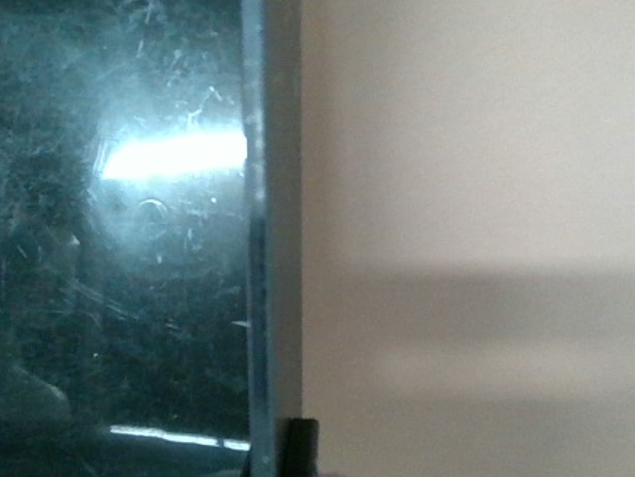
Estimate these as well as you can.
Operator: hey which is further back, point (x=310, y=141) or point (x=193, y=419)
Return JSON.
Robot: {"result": "point (x=310, y=141)"}
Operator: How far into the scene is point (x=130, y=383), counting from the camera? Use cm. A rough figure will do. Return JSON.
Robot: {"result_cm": 19}
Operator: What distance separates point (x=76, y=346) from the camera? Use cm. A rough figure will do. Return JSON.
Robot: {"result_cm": 19}
